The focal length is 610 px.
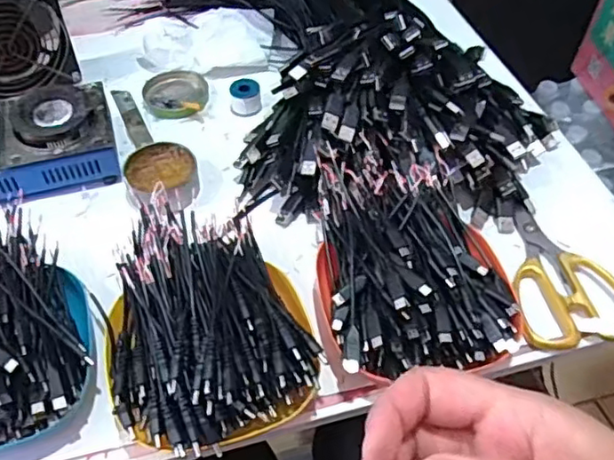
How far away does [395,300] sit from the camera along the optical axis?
38.6 centimetres

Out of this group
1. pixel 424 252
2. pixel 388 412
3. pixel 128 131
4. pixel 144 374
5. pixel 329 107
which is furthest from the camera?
pixel 128 131

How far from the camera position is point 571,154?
574 millimetres

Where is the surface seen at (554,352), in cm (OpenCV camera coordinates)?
(17.8, 8.8, 44.6)

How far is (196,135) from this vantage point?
0.59 metres

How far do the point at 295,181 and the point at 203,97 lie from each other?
16.2cm

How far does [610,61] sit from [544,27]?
14.4 centimetres

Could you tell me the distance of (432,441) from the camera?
24.5cm

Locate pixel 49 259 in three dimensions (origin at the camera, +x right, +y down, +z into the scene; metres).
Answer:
(-0.196, 0.023, 0.456)

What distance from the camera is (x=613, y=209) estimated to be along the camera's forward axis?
53.7 centimetres

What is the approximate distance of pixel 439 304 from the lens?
40.2 cm

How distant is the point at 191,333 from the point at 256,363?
47mm

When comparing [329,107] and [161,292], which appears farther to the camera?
[329,107]

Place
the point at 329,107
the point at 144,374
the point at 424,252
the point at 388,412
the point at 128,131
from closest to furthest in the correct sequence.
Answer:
the point at 388,412
the point at 144,374
the point at 424,252
the point at 329,107
the point at 128,131

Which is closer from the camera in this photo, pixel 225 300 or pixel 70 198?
pixel 225 300

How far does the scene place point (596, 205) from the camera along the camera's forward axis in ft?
1.77

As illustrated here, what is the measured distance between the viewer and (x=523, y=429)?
223 millimetres

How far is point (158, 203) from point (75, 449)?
18.0 centimetres

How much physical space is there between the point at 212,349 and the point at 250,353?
24 mm

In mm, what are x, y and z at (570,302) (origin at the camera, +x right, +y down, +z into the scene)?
(198, 55, 467)

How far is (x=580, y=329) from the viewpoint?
45.7cm

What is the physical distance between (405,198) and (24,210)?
0.29 meters

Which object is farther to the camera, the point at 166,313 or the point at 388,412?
the point at 166,313
